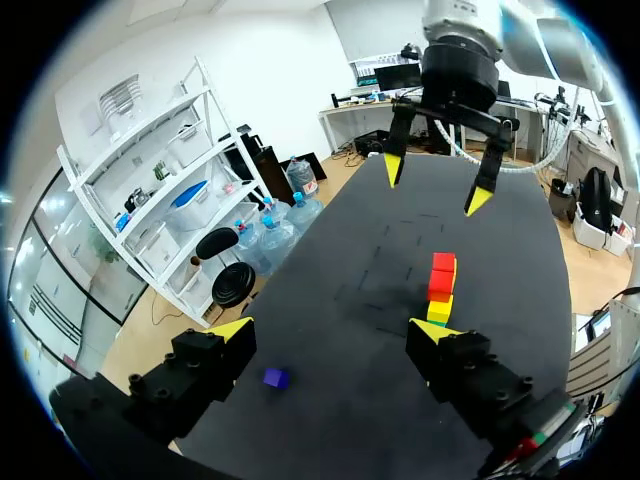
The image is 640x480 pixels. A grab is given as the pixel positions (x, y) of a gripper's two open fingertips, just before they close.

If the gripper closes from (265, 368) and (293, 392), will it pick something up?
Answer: Yes

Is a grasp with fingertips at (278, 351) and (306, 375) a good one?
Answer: No

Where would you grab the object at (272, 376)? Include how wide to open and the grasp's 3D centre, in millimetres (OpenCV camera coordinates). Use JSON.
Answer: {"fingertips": [[275, 360], [284, 399]], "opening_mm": 78, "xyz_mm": [-87, 234, 303]}

